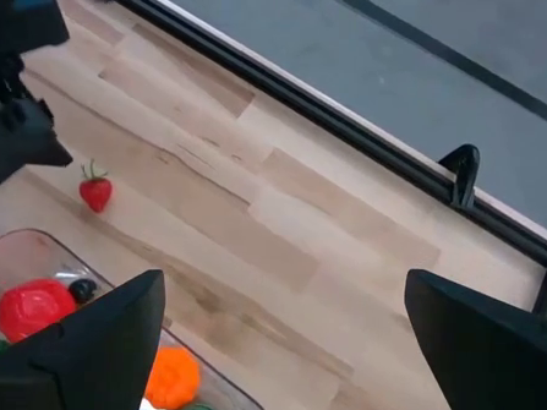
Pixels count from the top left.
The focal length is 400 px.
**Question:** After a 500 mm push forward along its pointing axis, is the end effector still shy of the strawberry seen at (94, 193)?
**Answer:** No.

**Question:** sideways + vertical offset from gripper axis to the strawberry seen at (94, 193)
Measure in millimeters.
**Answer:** 174 mm to the left; 59 mm down.

